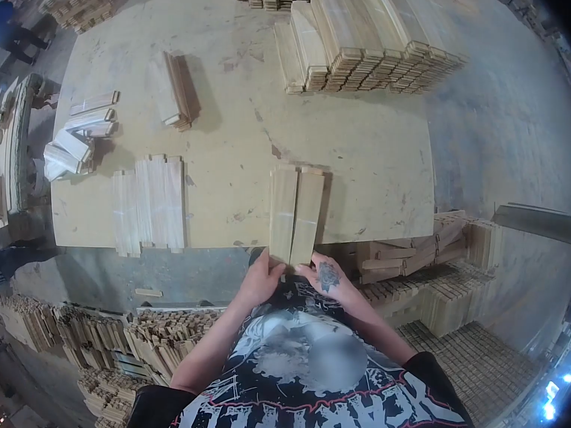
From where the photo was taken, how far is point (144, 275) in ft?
4.588

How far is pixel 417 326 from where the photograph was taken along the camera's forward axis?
125.2cm

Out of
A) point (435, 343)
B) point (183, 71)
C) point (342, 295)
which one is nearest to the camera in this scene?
point (342, 295)

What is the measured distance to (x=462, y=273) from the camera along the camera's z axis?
3.848ft

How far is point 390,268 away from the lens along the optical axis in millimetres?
1099

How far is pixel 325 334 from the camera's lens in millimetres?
322

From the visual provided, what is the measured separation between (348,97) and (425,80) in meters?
0.219

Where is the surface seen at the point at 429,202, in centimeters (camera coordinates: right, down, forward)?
(41.1, -3.4, 55.9)

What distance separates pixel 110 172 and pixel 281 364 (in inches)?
25.03

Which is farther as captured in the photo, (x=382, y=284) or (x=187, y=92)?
(x=382, y=284)

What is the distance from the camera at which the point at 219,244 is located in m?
0.544

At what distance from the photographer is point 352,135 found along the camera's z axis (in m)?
0.536

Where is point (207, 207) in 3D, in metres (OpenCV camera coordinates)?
(-0.190, -0.016, 0.538)

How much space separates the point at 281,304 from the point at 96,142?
69.6cm

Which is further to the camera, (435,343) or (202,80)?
(435,343)

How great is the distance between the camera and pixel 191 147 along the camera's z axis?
1.704ft

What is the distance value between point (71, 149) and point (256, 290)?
631 mm

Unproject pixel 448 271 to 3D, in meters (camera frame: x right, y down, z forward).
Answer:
(1.110, 0.372, 1.232)

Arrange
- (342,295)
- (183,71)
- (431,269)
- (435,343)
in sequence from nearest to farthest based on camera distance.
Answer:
(342,295) → (183,71) → (435,343) → (431,269)

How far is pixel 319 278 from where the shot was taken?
1.470 feet

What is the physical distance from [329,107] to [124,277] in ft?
5.740

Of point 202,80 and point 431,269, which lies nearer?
point 202,80

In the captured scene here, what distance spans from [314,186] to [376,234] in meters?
0.212
